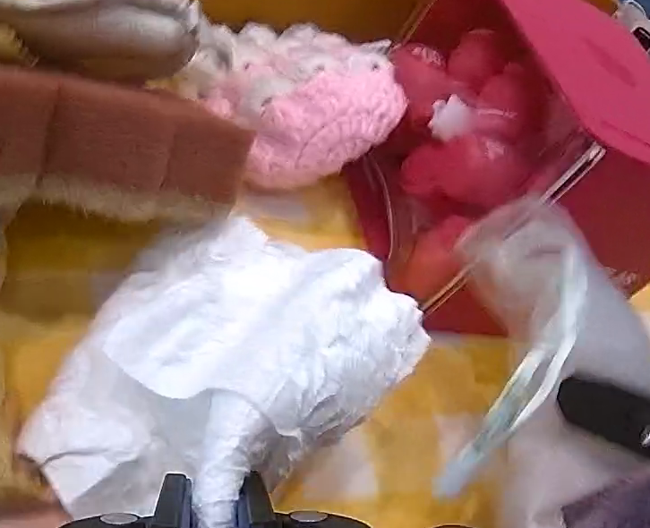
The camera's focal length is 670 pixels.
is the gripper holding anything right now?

Yes, it's pinching a twisted bit of crumpled white tissue-like material between its jaws.

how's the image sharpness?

Soft, with some blur

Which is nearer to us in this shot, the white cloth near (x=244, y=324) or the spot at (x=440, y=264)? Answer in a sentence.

The white cloth near (x=244, y=324) is in front.

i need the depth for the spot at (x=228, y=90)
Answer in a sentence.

It's 0.251 m away.

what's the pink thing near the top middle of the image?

It's a pink and white crocheted or knitted item.

